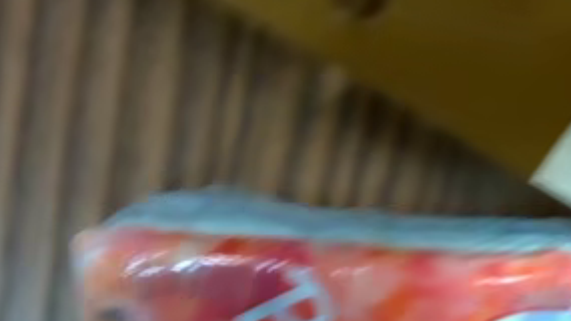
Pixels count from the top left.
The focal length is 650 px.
greater camera distance (pixel (339, 29), pixel (441, 155)): pixel (441, 155)
sensor-to-pixel (127, 31) distance: 113 mm
range to pixel (293, 249): 86 mm
nearest pick (pixel (189, 145), pixel (525, 303)): pixel (525, 303)
